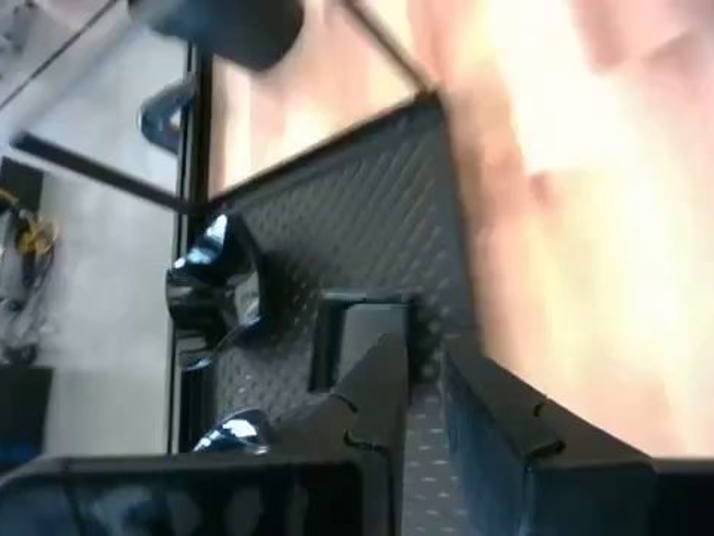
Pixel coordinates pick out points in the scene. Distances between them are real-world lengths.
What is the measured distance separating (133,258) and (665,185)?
2260mm

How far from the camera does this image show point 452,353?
0.096m

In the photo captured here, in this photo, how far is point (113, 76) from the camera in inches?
106.48

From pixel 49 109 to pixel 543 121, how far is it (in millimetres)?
3614

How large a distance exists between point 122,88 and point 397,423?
298.8 cm

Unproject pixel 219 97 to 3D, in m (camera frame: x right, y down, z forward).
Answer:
(-0.128, -0.159, 0.458)

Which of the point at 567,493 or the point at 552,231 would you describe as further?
the point at 552,231

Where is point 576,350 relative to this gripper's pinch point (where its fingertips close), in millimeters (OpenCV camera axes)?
(89, 19, 116)

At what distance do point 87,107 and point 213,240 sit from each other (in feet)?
9.785

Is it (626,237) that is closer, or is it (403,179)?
(626,237)

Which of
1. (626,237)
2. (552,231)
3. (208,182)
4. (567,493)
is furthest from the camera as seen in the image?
(208,182)

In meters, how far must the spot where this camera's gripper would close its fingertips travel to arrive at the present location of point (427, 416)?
0.162

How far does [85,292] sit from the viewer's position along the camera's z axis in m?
2.354

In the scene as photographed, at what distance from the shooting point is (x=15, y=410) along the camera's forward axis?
2177mm

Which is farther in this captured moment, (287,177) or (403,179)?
(287,177)

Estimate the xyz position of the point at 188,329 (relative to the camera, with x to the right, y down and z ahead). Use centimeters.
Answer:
(-12.4, 4.6, 36.1)

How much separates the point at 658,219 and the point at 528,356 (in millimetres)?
89

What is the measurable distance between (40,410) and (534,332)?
8.547ft

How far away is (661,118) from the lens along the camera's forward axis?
0.740 ft

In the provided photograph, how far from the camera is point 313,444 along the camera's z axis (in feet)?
0.200

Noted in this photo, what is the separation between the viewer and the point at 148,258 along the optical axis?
210.2 centimetres

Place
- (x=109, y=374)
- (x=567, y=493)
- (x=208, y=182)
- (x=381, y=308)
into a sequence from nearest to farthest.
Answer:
(x=567, y=493) → (x=381, y=308) → (x=208, y=182) → (x=109, y=374)

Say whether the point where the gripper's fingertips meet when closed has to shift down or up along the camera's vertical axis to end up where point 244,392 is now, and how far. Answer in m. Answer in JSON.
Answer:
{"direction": "down", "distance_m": 0.068}

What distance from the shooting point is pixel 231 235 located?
0.342 meters

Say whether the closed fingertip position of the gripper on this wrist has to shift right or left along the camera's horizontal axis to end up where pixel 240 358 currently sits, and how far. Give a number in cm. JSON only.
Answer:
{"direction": "left", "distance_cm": 10.1}

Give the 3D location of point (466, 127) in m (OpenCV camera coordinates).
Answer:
(0.067, -0.086, 0.291)

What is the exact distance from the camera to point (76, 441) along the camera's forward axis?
82.71 inches
